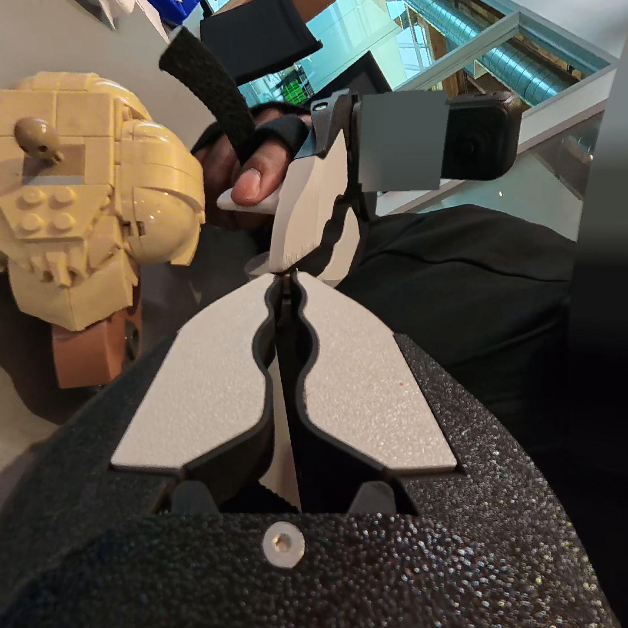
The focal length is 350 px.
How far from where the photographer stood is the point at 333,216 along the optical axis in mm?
190

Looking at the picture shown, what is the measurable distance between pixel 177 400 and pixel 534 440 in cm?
25.2

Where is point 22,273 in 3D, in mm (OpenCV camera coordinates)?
(-86, -12, 96)

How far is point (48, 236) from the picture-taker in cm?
9.1

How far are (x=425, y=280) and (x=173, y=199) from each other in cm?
27.1

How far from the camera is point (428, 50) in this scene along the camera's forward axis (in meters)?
4.50

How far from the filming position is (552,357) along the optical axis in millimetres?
272

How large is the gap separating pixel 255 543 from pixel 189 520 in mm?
10

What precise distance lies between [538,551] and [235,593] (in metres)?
0.04

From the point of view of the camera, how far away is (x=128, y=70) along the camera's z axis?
0.27 meters

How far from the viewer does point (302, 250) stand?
14.5 centimetres

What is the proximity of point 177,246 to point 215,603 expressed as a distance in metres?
0.10

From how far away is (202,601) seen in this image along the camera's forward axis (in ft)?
0.14

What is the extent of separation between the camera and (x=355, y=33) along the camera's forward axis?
424.4cm

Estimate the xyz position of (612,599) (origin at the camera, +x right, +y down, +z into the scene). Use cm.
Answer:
(15.3, 14.8, 19.9)

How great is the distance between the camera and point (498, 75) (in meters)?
3.36

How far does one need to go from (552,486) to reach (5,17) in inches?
16.19

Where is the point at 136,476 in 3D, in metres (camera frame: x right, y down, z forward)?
(-0.031, 0.028, 0.060)
